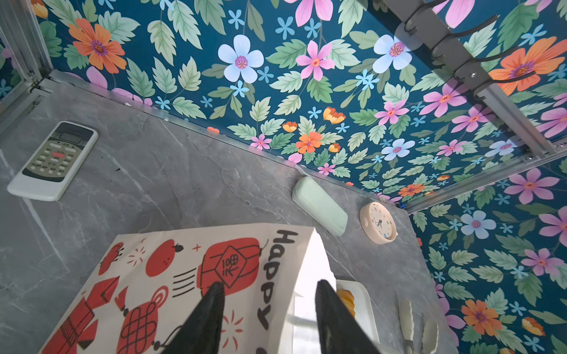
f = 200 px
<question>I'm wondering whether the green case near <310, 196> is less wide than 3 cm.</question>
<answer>no</answer>
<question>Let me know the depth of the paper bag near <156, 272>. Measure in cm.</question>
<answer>I'd estimate 20.5 cm.</answer>
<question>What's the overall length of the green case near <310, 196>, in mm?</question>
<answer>Approximately 172 mm.</answer>
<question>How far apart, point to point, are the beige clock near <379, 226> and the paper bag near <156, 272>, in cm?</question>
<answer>~62.0 cm</answer>
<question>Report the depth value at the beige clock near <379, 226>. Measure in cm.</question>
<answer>62.3 cm, roughly.</answer>
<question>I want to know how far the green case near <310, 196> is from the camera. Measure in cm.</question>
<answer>51.1 cm, roughly.</answer>
